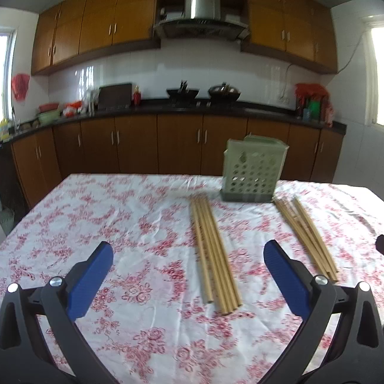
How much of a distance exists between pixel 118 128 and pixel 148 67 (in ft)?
2.90

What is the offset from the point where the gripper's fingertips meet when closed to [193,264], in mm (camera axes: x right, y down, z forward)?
(5, 74, 127)

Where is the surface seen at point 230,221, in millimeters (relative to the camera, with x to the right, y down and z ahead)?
(78, 59, 353)

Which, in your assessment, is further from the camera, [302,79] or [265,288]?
[302,79]

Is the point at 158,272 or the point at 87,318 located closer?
the point at 87,318

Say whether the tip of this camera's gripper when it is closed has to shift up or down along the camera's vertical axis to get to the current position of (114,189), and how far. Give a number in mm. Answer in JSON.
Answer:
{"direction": "up", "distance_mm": 42}

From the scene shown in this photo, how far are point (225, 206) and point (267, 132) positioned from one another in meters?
1.33

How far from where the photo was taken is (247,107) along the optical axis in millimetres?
1862

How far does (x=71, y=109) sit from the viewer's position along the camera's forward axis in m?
1.68

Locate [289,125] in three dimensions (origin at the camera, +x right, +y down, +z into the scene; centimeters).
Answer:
(88.6, -60.8, 140.2)

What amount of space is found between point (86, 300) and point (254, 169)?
0.38 meters

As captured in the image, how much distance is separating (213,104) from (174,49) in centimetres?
83.9

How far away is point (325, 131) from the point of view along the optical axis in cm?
139.3

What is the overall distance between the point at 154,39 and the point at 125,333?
201.9cm

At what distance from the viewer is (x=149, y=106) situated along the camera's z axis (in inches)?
62.55

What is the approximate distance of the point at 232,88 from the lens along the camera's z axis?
1.48 m

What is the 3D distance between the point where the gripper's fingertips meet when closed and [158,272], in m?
0.14

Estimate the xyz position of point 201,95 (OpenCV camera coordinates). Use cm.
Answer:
(10.9, -106.9, 181.2)

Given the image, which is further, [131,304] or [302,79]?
[302,79]

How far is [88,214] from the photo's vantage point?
1.133 feet

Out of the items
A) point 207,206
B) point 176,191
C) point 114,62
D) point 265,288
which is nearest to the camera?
point 265,288

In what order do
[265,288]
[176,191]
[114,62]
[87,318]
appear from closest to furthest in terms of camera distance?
[87,318] < [265,288] < [176,191] < [114,62]

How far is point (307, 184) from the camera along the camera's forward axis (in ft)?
1.75

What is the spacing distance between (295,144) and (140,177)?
154.8 cm

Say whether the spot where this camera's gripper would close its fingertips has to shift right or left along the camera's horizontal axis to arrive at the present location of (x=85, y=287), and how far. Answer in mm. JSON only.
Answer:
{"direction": "left", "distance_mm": 50}

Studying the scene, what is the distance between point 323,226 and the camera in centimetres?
33.5

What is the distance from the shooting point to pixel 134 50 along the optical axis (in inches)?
58.57
